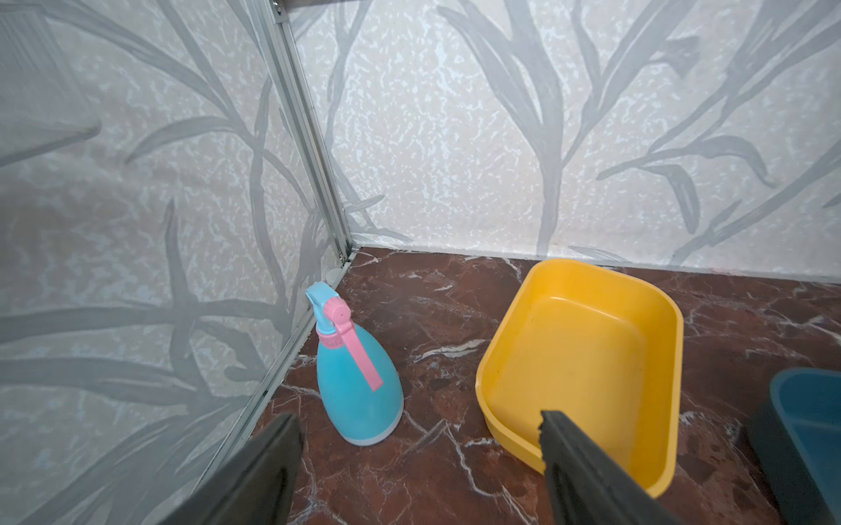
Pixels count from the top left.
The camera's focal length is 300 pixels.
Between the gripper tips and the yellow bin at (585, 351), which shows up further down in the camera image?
The gripper tips.
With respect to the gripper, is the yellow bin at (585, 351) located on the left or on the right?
Right.
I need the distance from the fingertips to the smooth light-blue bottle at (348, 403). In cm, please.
Approx. 20.9 cm.
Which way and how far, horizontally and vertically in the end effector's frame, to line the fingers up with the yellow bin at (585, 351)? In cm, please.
Right: 20.9 cm and down: 17.3 cm.
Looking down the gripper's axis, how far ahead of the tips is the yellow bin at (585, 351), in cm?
Approx. 21.8 cm.
